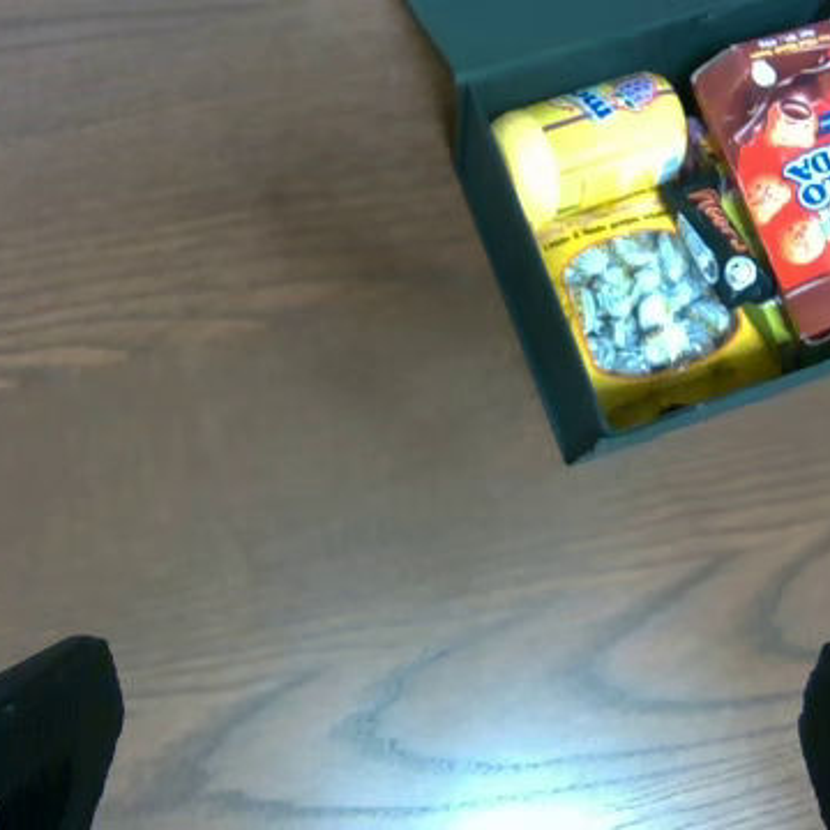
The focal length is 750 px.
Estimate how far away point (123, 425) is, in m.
0.393
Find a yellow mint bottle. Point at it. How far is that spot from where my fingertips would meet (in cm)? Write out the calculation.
Where the fingertips would meet: at (447, 681), depth ≈ 9.5 cm
Yellow mint bottle: at (591, 141), depth ≈ 35.3 cm
Ahead = object depth - fingertip depth = 35.3 - 9.5 = 25.8 cm
Right of the fingertips ≈ 6.6 cm
Down from the fingertips ≈ -16.4 cm
Distance = sqrt(ahead^2 + right^2 + down^2) = sqrt(25.8^2 + 6.6^2 + (-16.4)^2) = 31.3 cm
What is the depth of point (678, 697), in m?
0.376
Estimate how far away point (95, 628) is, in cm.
37.4
